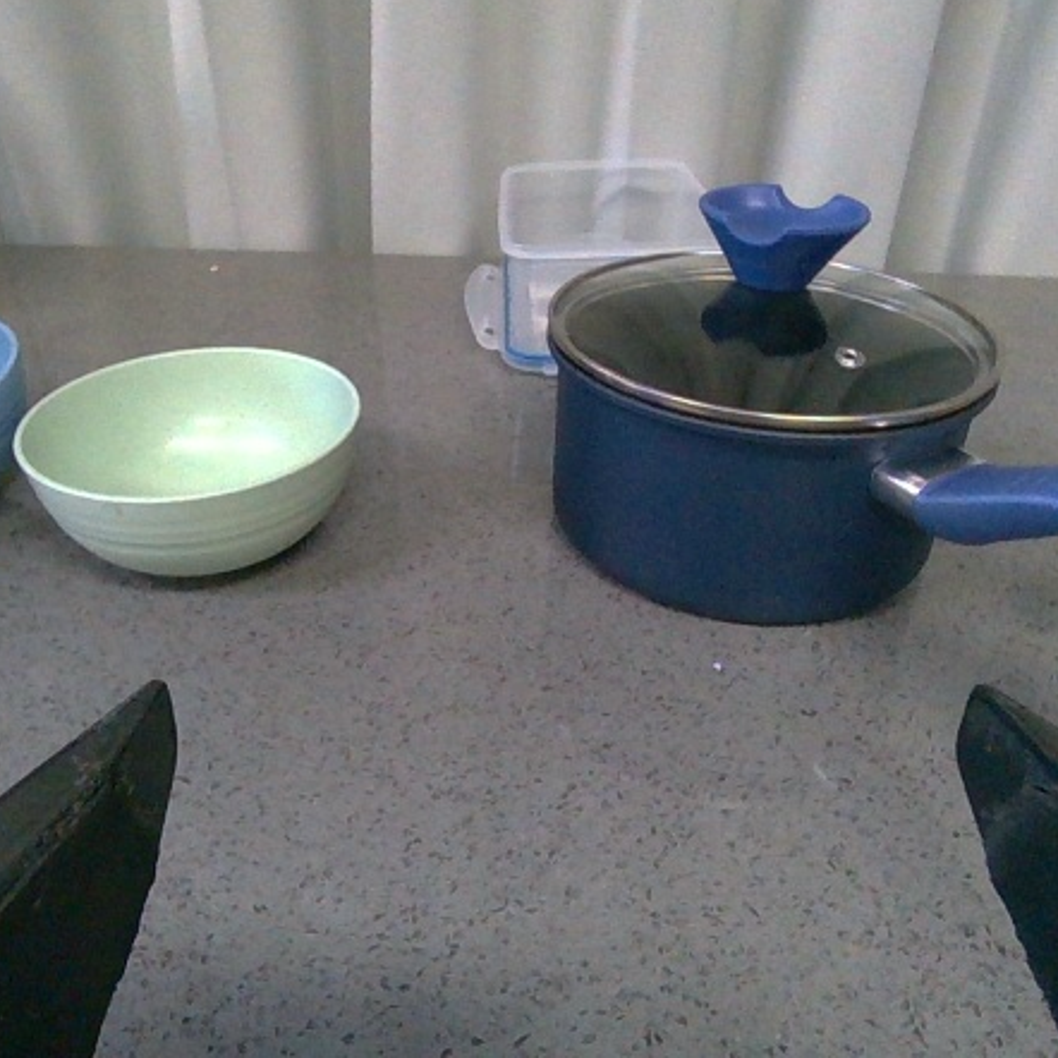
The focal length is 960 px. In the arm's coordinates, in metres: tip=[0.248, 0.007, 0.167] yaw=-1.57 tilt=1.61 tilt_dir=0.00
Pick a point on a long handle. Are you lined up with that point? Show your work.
Long handle: pixel (965, 501)
Spot straight below the gripper: below the image
Offset right in the image: about 0.140 m
Offset up in the image: about 0.176 m
Image right, in the arm's axes = (cos(yaw), sin(yaw)) = (cos(-1.57), sin(-1.57)) = (0.001, -1.000)
Image up, in the arm's axes = (-sin(yaw), cos(yaw)) = (1.000, 0.001)
Move = offset right * image right + offset up * image up = 0.140 * (0.001, -1.000) + 0.176 * (1.000, 0.001) = (0.176, -0.140) m
Target = tip + move = (0.248, 0.007) + (0.176, -0.140) = (0.424, -0.133) m
Distance to move = sqrt(0.176^2 + (-0.140)^2) = 0.225 m
Lined up (within 0.02 m)? 0.225 >= 0.02, so no
